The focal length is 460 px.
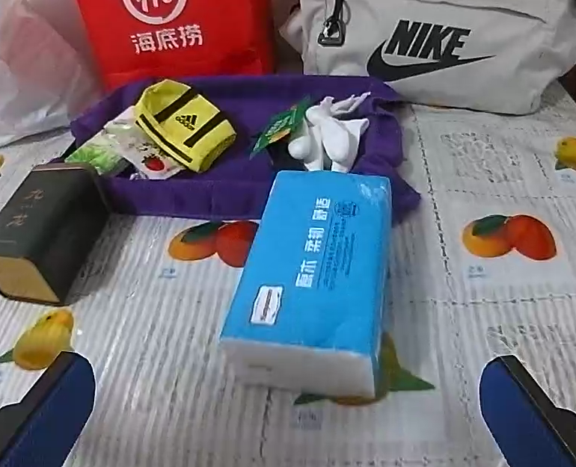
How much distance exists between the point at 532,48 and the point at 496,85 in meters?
0.06

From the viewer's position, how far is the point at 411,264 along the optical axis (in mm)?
348

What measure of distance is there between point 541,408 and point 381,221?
0.757 ft

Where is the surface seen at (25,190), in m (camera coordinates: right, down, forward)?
(-0.242, -0.038, 0.374)

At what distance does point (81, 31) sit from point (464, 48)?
1.821 feet

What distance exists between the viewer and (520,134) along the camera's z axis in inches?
18.24

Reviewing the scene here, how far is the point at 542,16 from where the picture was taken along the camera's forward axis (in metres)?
0.43

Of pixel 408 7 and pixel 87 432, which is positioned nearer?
pixel 87 432

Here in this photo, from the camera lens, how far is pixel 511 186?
400 millimetres

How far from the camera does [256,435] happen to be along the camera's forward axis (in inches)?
10.35

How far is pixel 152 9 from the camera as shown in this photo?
19.51 inches

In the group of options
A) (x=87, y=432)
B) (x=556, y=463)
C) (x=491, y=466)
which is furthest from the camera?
(x=87, y=432)

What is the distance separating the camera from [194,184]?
15.44 inches

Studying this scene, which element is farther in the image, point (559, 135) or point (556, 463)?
point (559, 135)

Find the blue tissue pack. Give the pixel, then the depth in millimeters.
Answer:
(313, 275), 275 millimeters

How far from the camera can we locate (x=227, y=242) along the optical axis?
1.277 ft

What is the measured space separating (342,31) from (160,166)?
0.26 metres

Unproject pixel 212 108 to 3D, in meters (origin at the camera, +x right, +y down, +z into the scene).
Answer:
(-0.081, -0.134, 0.477)
